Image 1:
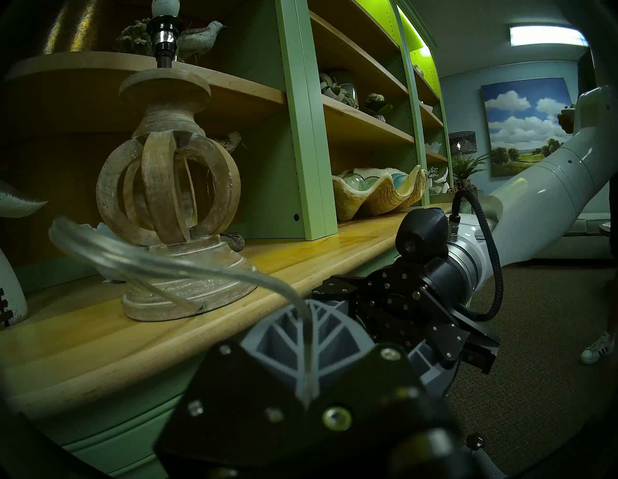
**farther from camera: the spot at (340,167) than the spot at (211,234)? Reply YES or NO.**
YES.

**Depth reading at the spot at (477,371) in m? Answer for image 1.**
0.974 metres.

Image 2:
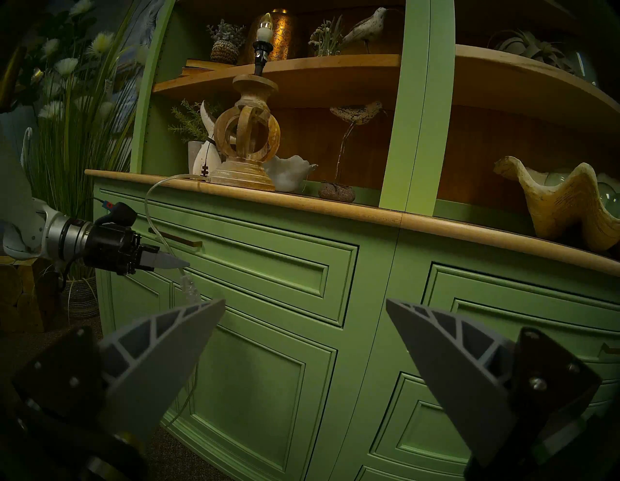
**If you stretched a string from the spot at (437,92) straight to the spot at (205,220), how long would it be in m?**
0.509 metres.

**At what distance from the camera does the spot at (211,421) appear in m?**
0.557 metres.

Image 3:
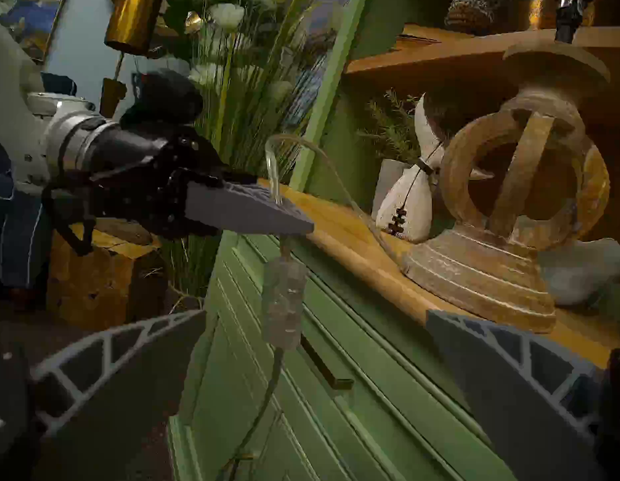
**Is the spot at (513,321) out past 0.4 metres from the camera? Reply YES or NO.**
NO.

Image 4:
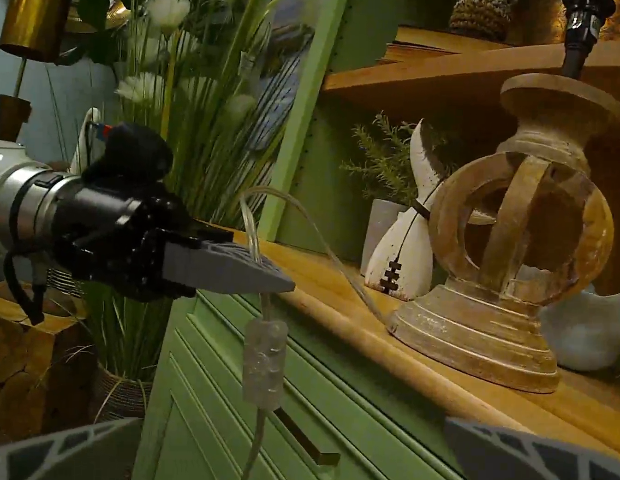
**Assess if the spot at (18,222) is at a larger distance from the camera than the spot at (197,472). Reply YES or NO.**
NO.

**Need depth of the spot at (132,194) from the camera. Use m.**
0.290 metres.

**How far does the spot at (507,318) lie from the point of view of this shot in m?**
0.321 metres.

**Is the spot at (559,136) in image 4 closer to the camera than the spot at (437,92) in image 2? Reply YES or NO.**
YES.

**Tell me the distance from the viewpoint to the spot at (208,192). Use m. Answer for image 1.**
0.613 metres.

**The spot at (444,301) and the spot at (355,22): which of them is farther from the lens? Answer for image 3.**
The spot at (355,22).

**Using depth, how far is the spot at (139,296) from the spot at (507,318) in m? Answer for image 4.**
0.263 metres.

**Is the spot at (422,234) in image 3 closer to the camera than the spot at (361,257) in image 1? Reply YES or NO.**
NO.

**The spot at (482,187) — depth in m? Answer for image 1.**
2.848 metres.

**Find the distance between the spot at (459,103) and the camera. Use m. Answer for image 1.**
2.795 metres.

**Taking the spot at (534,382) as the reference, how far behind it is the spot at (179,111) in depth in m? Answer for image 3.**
0.156 metres.

